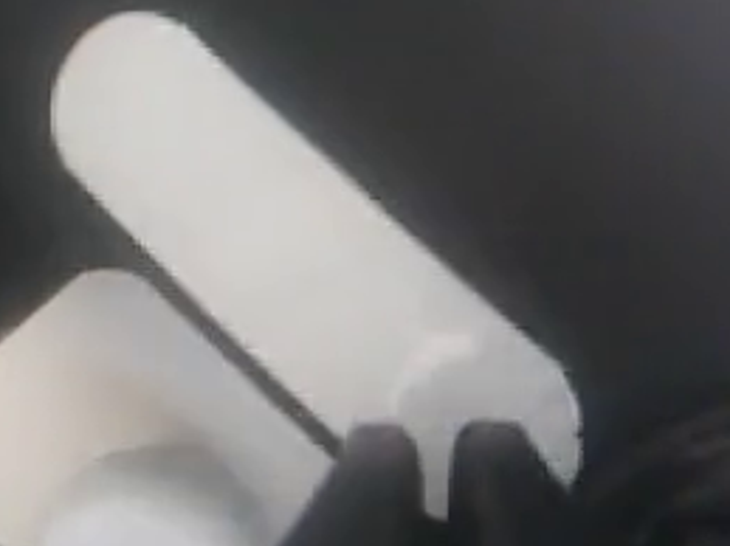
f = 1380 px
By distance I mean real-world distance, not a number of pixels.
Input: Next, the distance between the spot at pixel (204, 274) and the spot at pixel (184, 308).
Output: approximately 0.4cm
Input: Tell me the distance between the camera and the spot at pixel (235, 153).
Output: approximately 14.4cm
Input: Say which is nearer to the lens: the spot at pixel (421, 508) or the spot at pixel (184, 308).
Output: the spot at pixel (421, 508)
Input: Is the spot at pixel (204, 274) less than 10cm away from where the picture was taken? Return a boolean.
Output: false
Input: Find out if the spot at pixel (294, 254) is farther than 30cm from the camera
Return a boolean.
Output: false
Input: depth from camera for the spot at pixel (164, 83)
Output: approximately 14.9cm
